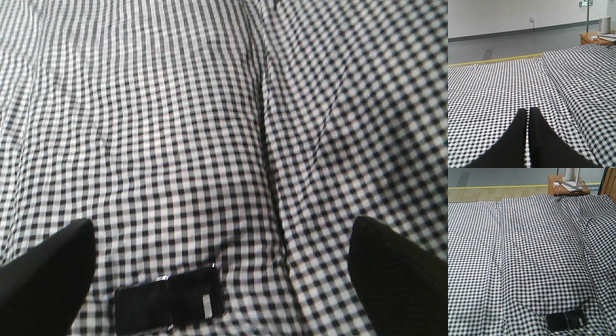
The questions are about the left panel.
Q: Measured only along the gripper's pointing direction, how far away from the fingertips is the phone at (167, 306)?
A) 28 centimetres B) 18 centimetres
A: A) 28 centimetres
Q: Left or right: where is the phone at (167, 306) relative to the jaws?
A) right B) left
A: B) left
Q: how about the phone at (167, 306), up or down from the tool axis in the gripper cam?
A) up B) down
A: B) down
